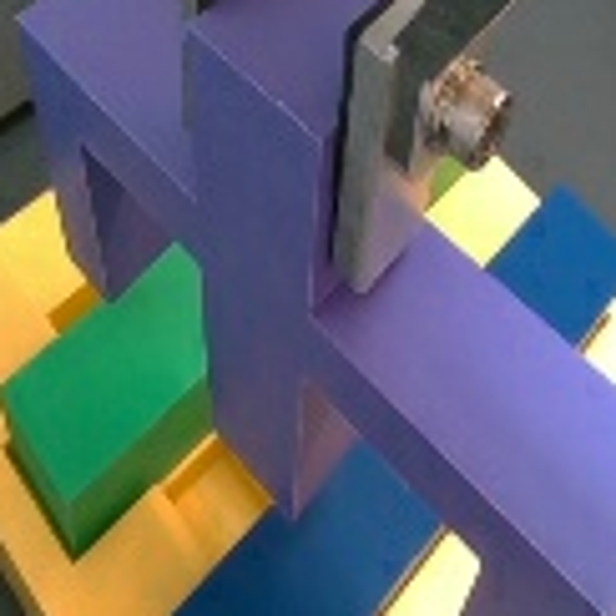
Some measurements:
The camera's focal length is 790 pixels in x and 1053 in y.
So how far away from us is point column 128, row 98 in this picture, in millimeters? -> Close to 178 millimeters.
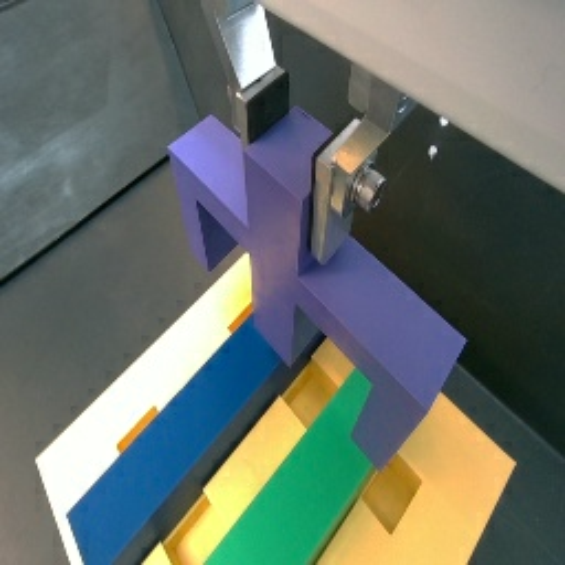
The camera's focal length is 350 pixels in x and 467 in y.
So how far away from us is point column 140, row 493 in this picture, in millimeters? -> Close to 200 millimeters.
